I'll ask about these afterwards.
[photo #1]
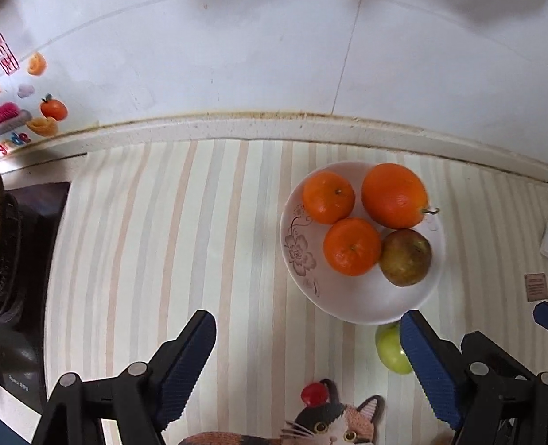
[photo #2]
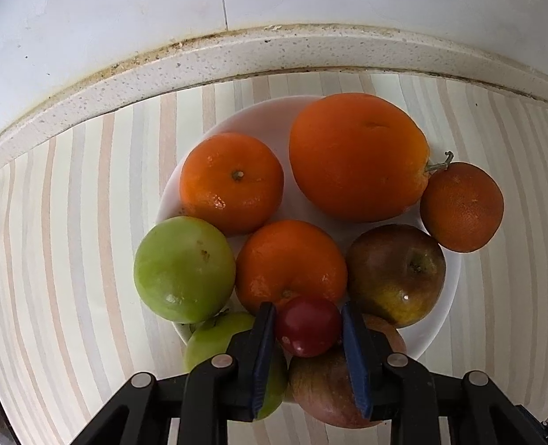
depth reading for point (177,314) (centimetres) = 11.5
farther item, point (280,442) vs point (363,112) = point (280,442)
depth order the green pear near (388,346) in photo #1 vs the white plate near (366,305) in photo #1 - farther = white plate
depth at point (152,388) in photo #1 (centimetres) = 6.7
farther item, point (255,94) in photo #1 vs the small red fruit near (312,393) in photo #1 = point (255,94) in photo #1
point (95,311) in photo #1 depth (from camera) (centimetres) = 29.7
